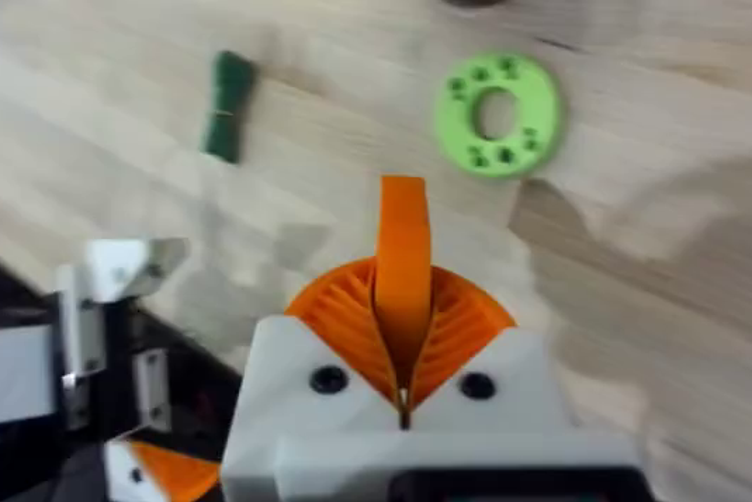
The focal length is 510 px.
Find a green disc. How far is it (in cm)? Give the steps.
Position in the image: (508, 156)
Edges: (436, 115), (561, 115)
Size in the image = 561 - 436 = 125 px
Physical size ≈ 8.8 cm
Depth = focal length × physical size / size in the image = 510 × 8.8 / 125 = 35.9 cm
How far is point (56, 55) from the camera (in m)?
0.595
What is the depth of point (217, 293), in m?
0.521
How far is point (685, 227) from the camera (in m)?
0.330
